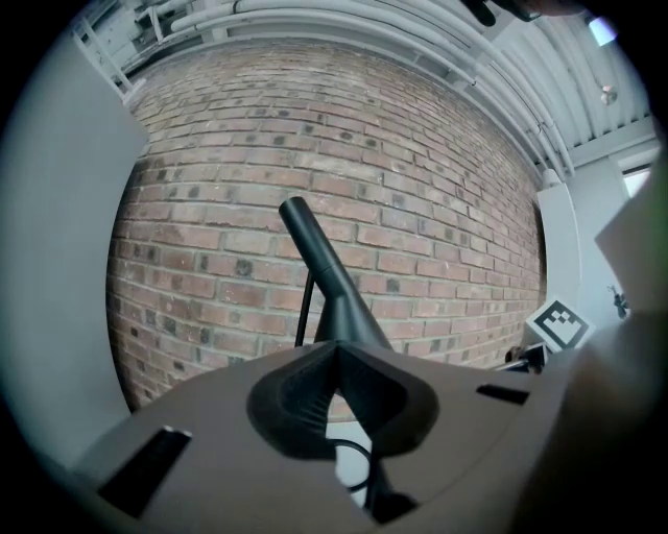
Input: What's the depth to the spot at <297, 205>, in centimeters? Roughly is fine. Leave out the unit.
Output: 21
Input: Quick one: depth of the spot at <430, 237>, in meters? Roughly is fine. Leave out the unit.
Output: 0.42
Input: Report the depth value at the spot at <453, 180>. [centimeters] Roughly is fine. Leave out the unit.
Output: 46
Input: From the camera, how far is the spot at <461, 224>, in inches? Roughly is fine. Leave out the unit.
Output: 18
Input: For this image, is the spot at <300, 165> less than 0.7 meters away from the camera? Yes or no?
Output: Yes.
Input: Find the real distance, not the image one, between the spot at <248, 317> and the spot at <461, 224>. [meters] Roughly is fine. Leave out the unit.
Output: 0.70
